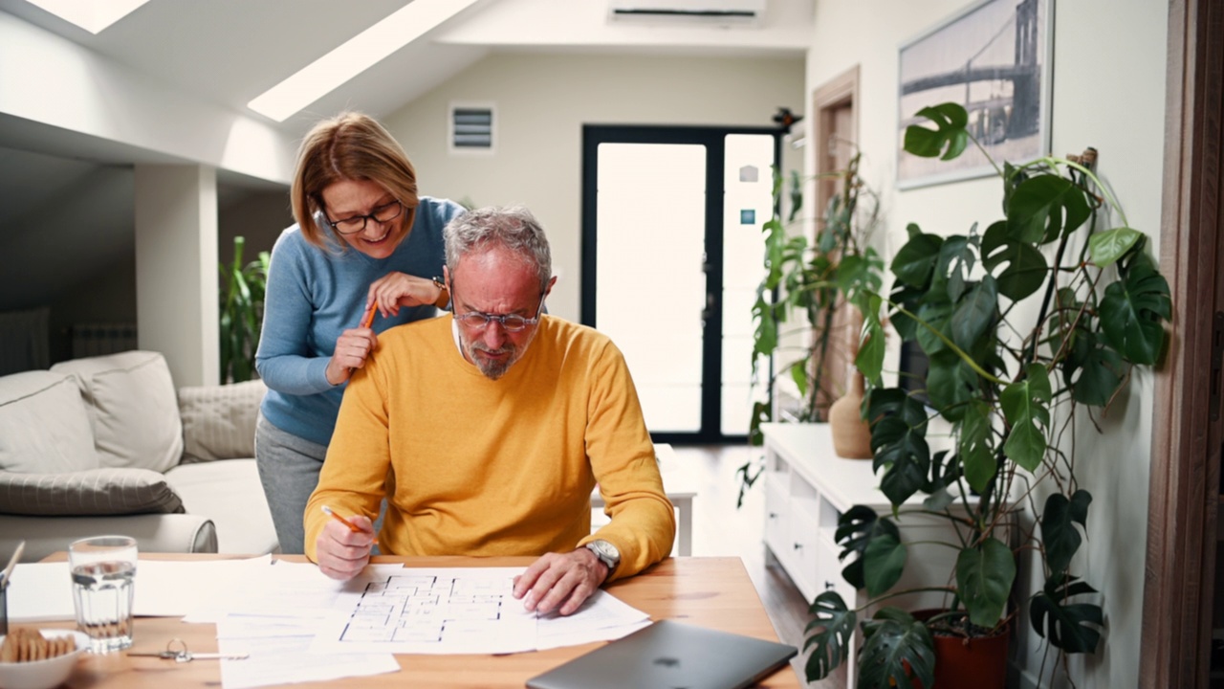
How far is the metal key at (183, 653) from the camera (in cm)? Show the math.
Edge pixels: (126, 653), (248, 657)
Physical span ≈ 15.0 cm
Span in pixels = √((248 − 126)² + (657 − 653)²) = 122 px
Focal length ≈ 1000 px
Depth = focal length × physical span / span in pixels = 1000 × 15.0 / 122 = 123.0 cm
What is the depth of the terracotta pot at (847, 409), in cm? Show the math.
Edge pixels: (853, 370), (864, 459)
Physical span ≈ 31.8 cm
Span in pixels = √((864 − 853)² + (459 − 370)²) = 90 px
Depth = focal length × physical span / span in pixels = 1000 × 31.8 / 90 = 353.3 cm
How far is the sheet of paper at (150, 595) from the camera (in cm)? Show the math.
Edge pixels: (14, 571), (269, 565)
Physical span ≈ 37.4 cm
Span in pixels = √((269 − 14)² + (571 − 565)²) = 255 px
Depth = focal length × physical span / span in pixels = 1000 × 37.4 / 255 = 146.7 cm
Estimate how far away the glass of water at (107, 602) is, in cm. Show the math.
Edge pixels: (102, 535), (102, 654)
Physical span ≈ 14.8 cm
Span in pixels = 654 − 535 = 119 px
Depth = focal length × physical span / span in pixels = 1000 × 14.8 / 119 = 124.4 cm
